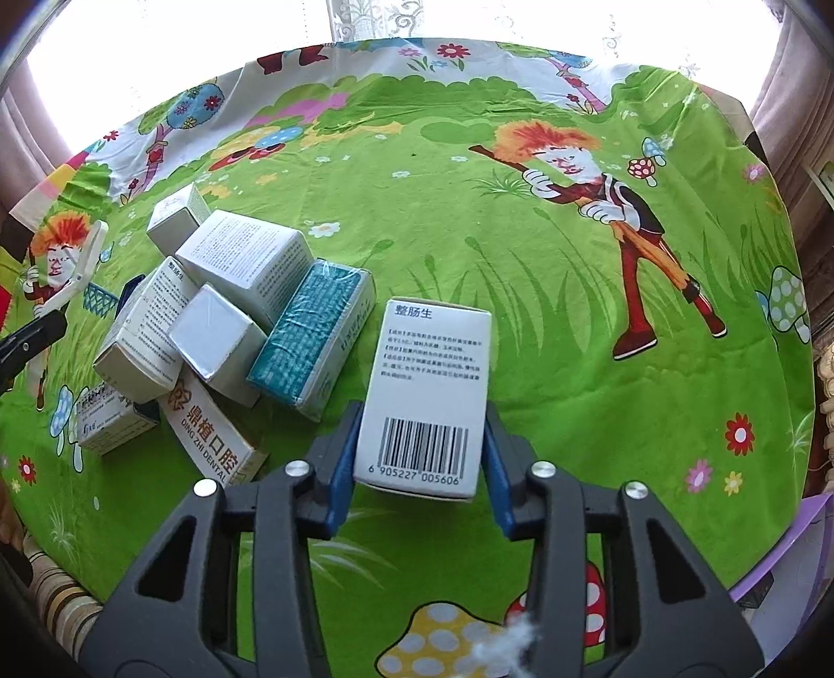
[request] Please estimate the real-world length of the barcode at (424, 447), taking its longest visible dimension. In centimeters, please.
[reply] 2.6 cm
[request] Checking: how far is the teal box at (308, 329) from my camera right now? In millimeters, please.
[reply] 129 mm
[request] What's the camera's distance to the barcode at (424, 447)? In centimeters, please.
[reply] 9.3 cm
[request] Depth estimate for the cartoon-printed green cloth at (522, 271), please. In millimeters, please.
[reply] 174 mm
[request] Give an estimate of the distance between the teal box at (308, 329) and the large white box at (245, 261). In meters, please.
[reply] 0.050 m
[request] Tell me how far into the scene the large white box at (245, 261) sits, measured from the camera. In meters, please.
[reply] 0.137 m
